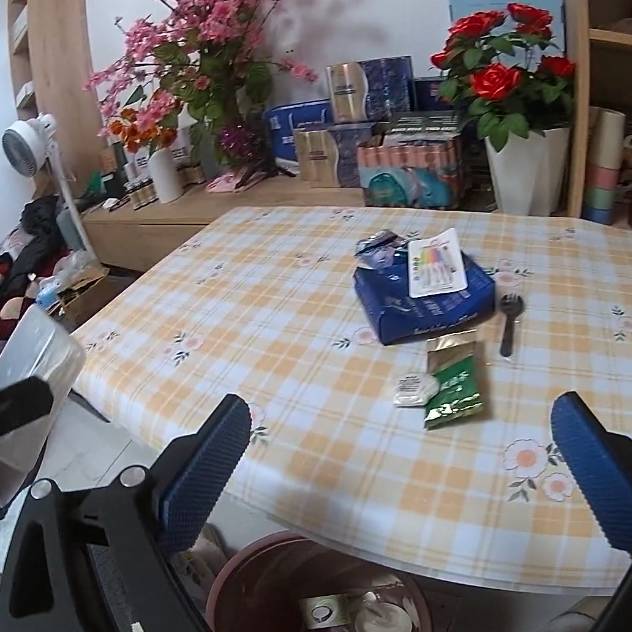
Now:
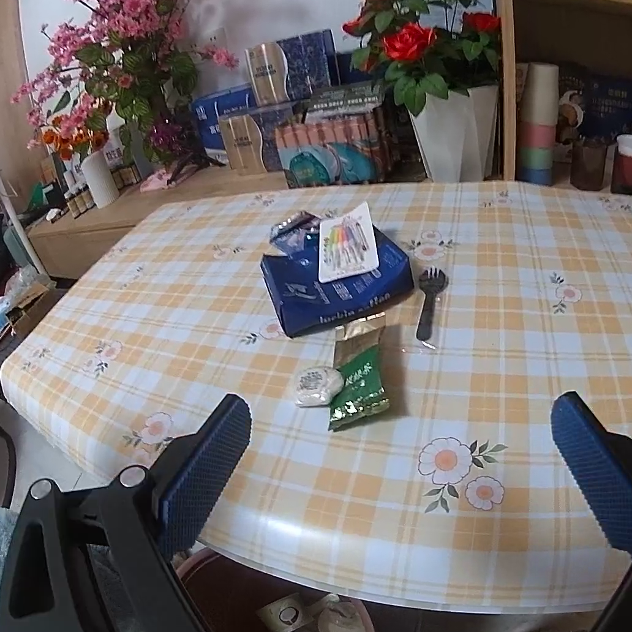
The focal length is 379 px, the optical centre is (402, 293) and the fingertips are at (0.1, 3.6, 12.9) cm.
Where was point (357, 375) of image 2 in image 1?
[453, 381]
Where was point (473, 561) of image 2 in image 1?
[547, 544]
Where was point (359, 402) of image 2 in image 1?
[454, 404]
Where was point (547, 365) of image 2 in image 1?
[610, 385]
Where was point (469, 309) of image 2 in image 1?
[544, 332]
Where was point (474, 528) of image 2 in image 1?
[549, 515]
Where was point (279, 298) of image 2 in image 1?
[380, 308]
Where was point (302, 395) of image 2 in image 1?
[400, 396]
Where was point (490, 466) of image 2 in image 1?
[562, 465]
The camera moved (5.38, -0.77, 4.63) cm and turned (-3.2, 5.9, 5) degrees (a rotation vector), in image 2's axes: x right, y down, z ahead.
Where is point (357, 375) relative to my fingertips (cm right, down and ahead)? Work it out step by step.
In image 1: (453, 381)
Lens distortion: small
Corrected for the turn = (453, 381) rotated by (3.2, -5.9, -5) degrees = (420, 355)
Parallax in x = 420 − 357 = 63 px
Pixels from centre = 420 − 402 = 18 px
Depth = (focal length × move right − pixels from centre × move ahead) / parallax = (379 × 5.38 − 18 × 4.63) / 63 = (2039.02 − 83.34) / 63 = 1955.68 / 63 = 31.0 cm
Right of the camera ≈ -3.8 cm
Down from the camera ≈ 6.9 cm
Offset = (right, down, depth) − fingertips = (-3.8, 6.9, 31.0) − (0.1, 3.6, 12.9) = (-3.9, 3.3, 18.1) cm
Between the fingers? no
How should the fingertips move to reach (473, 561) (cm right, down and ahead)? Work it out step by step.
In image 1: (547, 544)
Lens distortion: significant, but it mostly cancels in the depth
Corrected for the turn = (547, 544) rotated by (3.2, -5.9, -5) degrees = (519, 496)
Parallax in y = 496 − 561 = -65 px
Pixels from centre = 496 − 293 = 203 px
Depth = (focal length × move down − pixels from centre × move ahead) / parallax = (379 × (-0.77) − 203 × 4.63) / (-65) = (-291.83 − 939.89) / (-65) = -1231.72 / (-65) = 18.9 cm
Right of the camera ≈ 4.4 cm
Down from the camera ≈ 16.7 cm
Offset = (right, down, depth) − fingertips = (4.4, 16.7, 18.9) − (0.1, 3.6, 12.9) = (4.3, 13.1, 6.0) cm
Between the fingers? no
